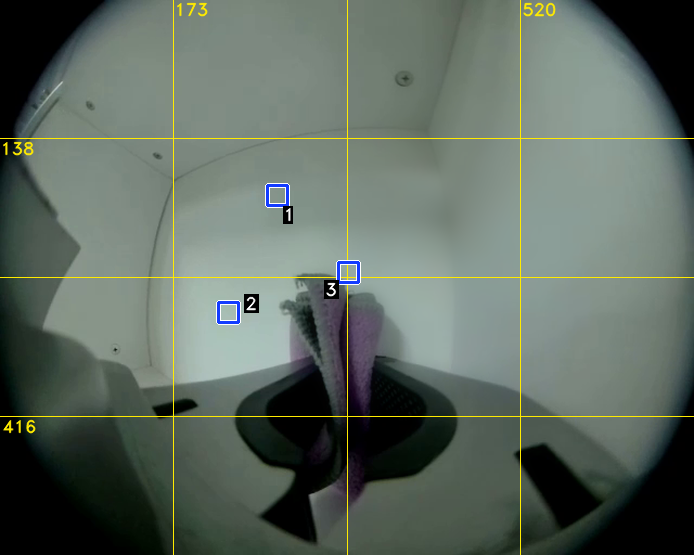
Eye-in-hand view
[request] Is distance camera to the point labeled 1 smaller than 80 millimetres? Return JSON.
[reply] {"estimate": false}
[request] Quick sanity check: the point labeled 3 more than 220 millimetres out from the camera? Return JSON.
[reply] {"estimate": false}
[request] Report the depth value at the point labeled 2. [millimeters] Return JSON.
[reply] {"estimate_mm": 134}
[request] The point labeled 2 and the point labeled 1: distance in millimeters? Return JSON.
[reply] {"estimate_mm": 122}
